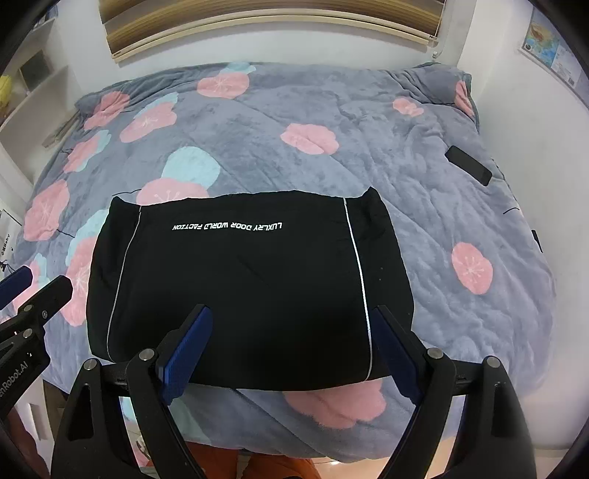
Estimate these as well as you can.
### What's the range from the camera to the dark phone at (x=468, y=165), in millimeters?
491 millimeters

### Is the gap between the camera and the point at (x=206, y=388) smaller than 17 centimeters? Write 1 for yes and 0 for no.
0

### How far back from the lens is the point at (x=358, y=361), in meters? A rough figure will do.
0.26 meters

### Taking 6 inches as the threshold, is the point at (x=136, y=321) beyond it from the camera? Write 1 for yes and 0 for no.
1

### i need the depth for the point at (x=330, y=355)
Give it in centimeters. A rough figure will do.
26 centimeters

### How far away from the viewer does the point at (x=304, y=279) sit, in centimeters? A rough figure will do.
29 centimeters

